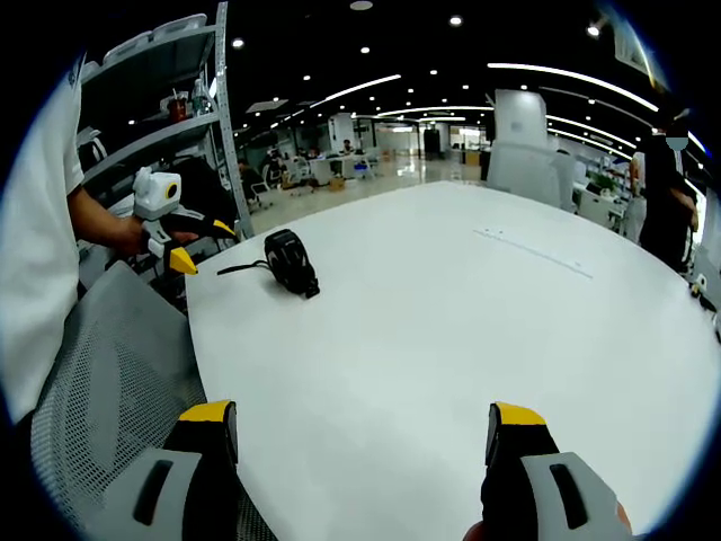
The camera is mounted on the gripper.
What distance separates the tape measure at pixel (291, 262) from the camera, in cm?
about 33.9 cm
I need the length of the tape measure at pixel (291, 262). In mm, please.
about 106 mm
